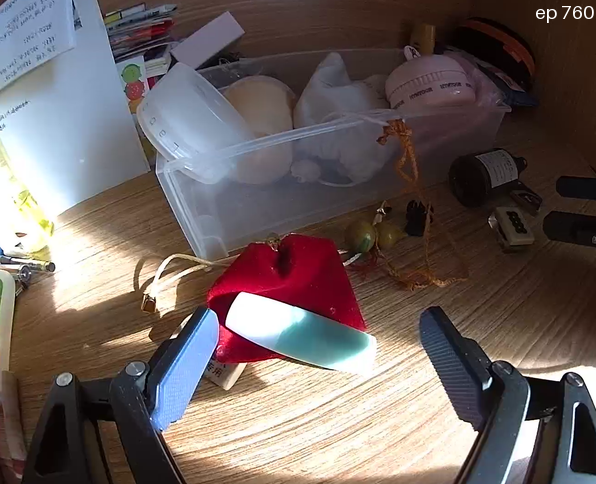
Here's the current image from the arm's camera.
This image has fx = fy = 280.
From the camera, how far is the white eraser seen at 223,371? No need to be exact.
121mm

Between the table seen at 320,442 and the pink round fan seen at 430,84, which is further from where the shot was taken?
The pink round fan

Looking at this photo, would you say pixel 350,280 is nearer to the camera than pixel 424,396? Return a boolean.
False

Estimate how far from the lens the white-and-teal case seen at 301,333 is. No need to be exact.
125mm

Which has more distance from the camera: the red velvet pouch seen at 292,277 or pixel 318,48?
Pixel 318,48

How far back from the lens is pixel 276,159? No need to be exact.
132mm

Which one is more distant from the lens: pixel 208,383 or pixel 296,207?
Pixel 296,207

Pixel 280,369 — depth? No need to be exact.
131mm

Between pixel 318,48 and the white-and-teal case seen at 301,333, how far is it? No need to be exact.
374mm

